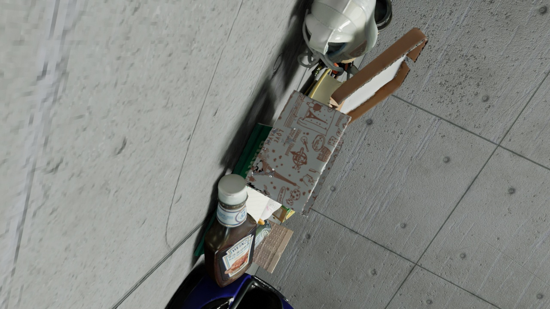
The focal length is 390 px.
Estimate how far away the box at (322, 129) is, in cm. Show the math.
Edges: (415, 28), (283, 206)
Real size ~ 29.5 cm
Size in pixels = sqrt((415 - 283)**2 + (206 - 28)**2) = 222 px
Depth = focal length * real size / size in pixels = 390 * 29.5 / 222 = 51.8 cm
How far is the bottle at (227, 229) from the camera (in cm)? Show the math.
Edges: (237, 174), (223, 286)
Real size ~ 15.7 cm
Size in pixels = sqrt((237 - 223)**2 + (286 - 174)**2) = 113 px
Depth = focal length * real size / size in pixels = 390 * 15.7 / 113 = 54.2 cm
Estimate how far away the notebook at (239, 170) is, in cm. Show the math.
Edges: (264, 124), (198, 256)
Real size ~ 22.5 cm
Size in pixels = sqrt((264 - 198)**2 + (256 - 124)**2) = 148 px
Depth = focal length * real size / size in pixels = 390 * 22.5 / 148 = 59.3 cm
